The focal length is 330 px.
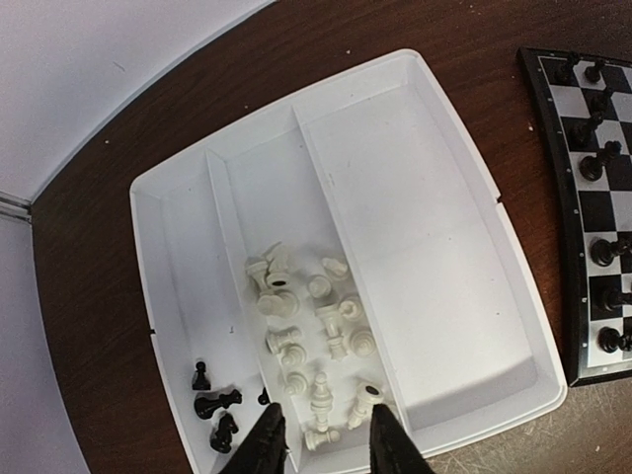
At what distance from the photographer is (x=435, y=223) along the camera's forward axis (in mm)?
230

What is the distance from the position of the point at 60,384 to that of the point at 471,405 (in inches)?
17.94

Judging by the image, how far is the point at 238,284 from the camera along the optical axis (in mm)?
230

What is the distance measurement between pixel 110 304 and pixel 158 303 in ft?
0.349

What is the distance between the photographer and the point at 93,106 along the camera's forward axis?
35.0 centimetres

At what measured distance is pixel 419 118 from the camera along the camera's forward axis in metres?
0.247

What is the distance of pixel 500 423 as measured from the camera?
0.163 metres

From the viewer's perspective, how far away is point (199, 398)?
0.239 metres

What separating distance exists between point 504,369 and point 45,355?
1.675ft

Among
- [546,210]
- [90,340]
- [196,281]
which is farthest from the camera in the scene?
[90,340]

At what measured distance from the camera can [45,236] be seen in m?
0.355

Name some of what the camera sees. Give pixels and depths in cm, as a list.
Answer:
- white divided tray (415,216): 23.5 cm
- board (600,212): 18.6 cm

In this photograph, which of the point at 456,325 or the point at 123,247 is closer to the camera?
the point at 456,325

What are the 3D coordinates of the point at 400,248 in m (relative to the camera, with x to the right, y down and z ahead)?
(0.054, 0.001, 0.234)

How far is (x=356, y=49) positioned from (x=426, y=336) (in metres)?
0.260

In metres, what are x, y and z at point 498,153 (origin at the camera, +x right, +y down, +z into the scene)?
(0.136, -0.073, 0.230)

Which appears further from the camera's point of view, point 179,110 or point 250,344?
point 179,110

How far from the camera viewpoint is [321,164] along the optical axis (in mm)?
259
